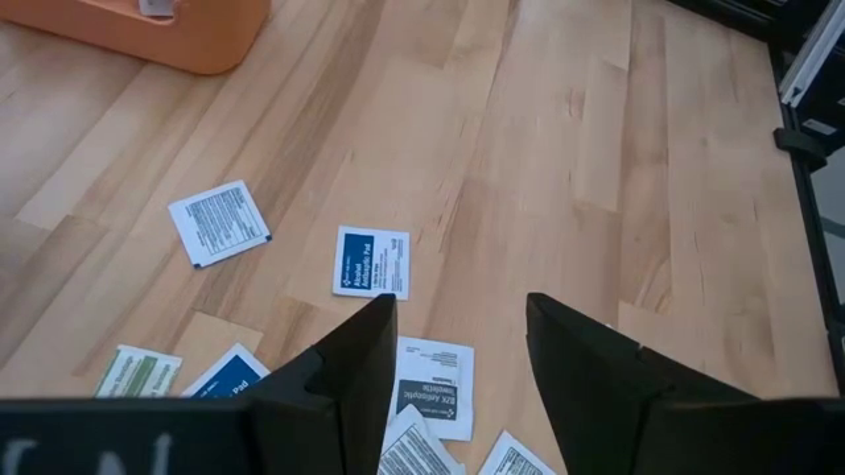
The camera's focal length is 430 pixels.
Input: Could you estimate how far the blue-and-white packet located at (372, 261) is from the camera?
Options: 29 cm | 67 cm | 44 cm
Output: 29 cm
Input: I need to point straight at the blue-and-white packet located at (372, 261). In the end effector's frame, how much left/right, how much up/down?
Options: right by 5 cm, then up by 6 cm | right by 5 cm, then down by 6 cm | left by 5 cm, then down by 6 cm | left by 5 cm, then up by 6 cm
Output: left by 5 cm, then down by 6 cm
